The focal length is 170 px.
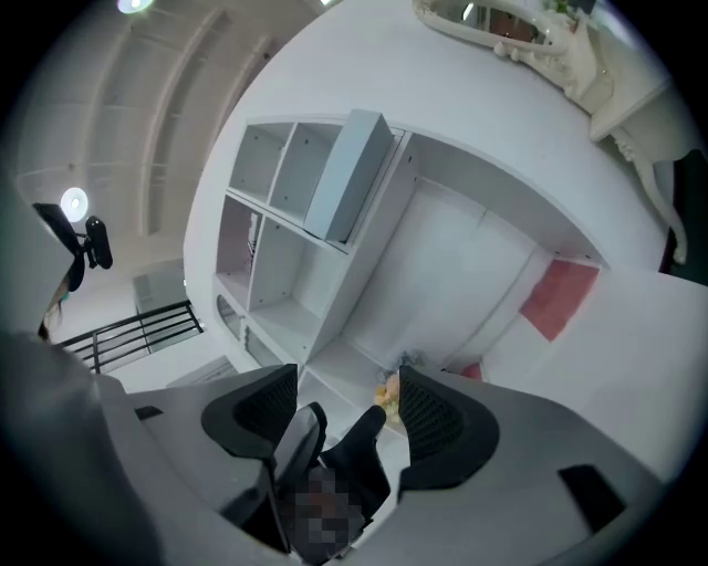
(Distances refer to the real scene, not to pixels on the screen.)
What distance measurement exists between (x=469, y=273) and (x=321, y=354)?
24.01 inches

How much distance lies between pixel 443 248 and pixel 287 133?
70.4cm

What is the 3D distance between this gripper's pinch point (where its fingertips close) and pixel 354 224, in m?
0.31

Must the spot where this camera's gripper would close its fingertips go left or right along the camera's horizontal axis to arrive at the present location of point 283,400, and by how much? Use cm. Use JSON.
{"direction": "left", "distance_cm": 3.0}

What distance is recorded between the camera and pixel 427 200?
1.622 feet

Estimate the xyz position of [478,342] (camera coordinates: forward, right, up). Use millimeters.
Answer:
(500, 453, -208)

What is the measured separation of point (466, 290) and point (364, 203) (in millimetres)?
439

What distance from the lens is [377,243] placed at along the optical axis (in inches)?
19.08

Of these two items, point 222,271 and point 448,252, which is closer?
point 448,252

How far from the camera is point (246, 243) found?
80.6 centimetres

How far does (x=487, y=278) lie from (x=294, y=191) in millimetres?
703

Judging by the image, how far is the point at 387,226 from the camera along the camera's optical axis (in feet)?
1.54

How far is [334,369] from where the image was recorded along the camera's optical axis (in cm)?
58.3

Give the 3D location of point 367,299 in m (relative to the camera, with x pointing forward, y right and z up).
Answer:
(0.669, 0.064, -0.060)

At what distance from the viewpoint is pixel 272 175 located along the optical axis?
0.69m

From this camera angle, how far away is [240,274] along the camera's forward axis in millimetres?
820

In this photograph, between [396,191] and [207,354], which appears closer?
[396,191]

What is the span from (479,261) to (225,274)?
1.12 meters

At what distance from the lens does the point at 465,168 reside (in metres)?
0.29

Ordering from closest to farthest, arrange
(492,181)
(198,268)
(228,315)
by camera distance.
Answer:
(492,181), (228,315), (198,268)

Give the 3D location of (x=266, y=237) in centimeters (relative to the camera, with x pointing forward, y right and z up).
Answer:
(52.8, -29.5, 16.2)

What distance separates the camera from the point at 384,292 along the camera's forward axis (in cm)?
63.2

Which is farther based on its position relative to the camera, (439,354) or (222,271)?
(222,271)

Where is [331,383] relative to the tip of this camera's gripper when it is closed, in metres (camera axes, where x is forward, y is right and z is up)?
(0.422, -0.064, -0.290)

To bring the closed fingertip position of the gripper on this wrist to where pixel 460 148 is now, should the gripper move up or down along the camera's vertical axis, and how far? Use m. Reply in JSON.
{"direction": "up", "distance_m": 0.309}

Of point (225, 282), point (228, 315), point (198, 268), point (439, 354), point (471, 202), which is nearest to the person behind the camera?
point (471, 202)

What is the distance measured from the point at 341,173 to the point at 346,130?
0.260 ft
